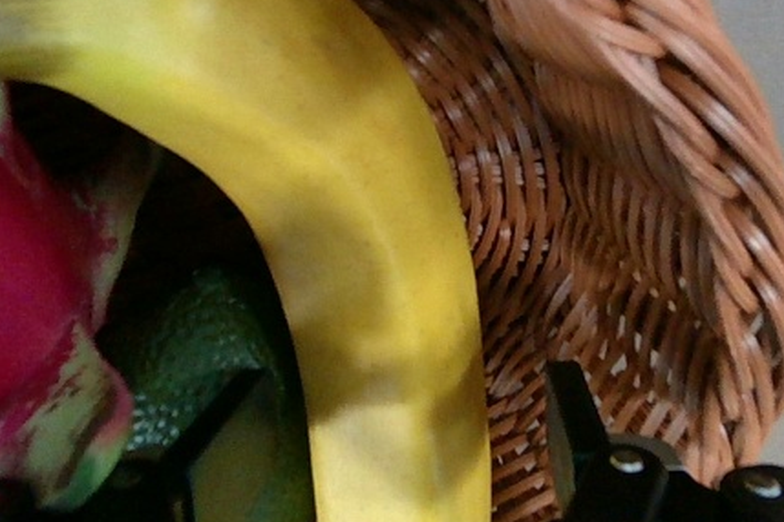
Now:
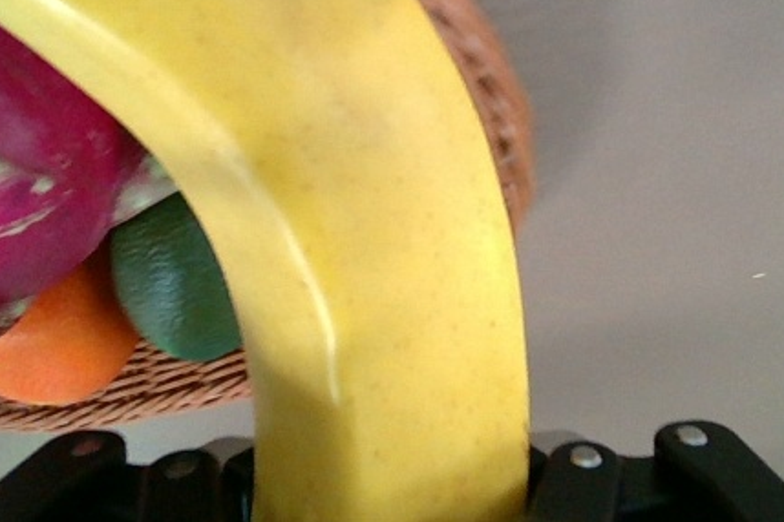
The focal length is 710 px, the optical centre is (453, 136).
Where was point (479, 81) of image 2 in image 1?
[728, 205]
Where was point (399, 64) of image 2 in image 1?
moved
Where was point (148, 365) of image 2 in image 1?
out of view
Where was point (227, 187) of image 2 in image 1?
moved
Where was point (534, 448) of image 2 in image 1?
on the gripper
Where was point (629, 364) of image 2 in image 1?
out of view
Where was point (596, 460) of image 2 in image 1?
on the gripper
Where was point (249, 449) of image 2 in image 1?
on the gripper
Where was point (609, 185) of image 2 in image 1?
out of view
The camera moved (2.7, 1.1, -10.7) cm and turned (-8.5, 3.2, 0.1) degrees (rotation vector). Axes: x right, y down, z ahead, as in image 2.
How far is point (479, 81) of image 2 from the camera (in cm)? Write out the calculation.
Match in image 1: (728, 205)
Lens distortion: small
Without the rotation = (728, 205) rotated by (8.5, -3.2, -0.1) degrees = (682, 99)
Shift in x = 682 − 479 = 203 px
Pixels from centre = 682 − 453 = 229 px
Depth = (focal length × move right − pixels from centre × move ahead) / shift = (710 × 2.7 − 229 × (-10.7)) / 203 = (1917 − (-2450.3)) / 203 = 4367.3 / 203 = 21.5 cm
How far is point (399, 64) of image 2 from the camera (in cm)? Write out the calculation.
Match in image 1: it moved, so can't triangulate
Estimated depth ≈ 9.4 cm
